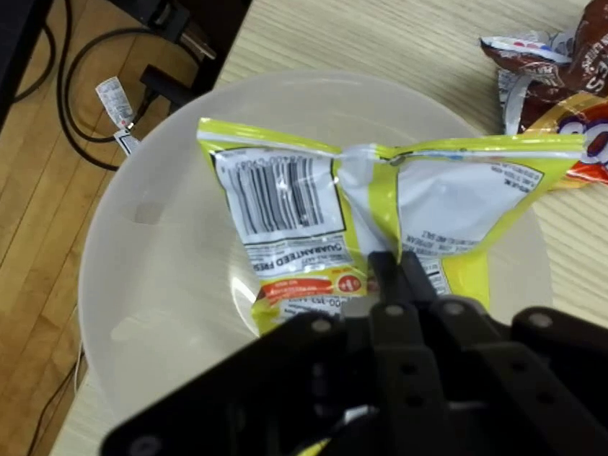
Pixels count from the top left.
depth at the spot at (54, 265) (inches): 45
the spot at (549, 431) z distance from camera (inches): 3
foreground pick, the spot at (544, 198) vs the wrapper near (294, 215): wrapper near (294, 215)
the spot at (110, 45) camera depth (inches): 43
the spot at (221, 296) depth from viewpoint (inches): 12
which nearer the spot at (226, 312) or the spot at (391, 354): spot at (391, 354)
